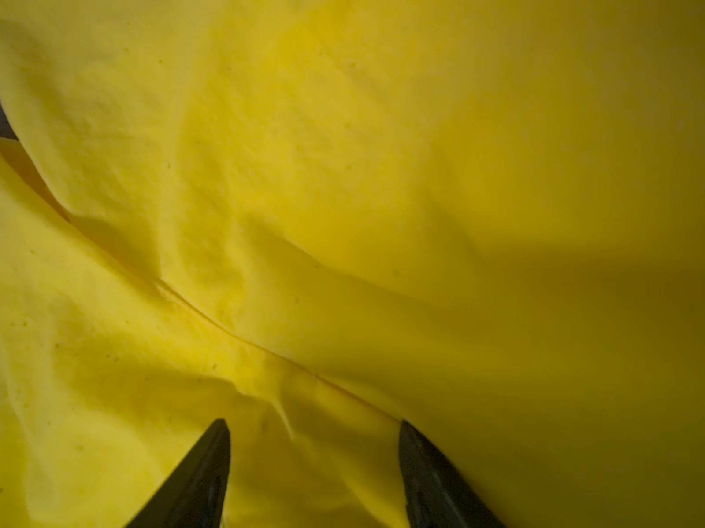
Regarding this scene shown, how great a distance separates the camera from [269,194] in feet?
0.33

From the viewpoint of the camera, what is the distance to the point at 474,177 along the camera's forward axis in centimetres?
9.2

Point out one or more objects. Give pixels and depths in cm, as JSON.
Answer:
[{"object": "yellow cloth", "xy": [324, 183], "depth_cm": 9.6}]

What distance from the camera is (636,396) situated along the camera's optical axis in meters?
0.08

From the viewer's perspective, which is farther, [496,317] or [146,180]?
[146,180]

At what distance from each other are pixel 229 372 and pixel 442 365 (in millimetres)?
72

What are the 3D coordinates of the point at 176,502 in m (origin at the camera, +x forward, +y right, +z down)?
(0.057, -0.037, 0.047)

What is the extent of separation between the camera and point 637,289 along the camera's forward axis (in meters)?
0.08

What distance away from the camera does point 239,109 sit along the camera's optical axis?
0.335ft

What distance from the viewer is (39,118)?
11.5 centimetres

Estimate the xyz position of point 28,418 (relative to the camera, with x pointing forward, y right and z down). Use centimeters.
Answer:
(11.3, -14.3, 6.4)

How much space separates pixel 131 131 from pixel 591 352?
170mm

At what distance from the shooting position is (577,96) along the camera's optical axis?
8.6 centimetres

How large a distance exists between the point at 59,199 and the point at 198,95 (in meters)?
0.07

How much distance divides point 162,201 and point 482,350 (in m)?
0.12

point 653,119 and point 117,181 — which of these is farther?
point 117,181

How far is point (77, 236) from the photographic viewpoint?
0.11 metres

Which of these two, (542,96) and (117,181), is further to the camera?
(117,181)
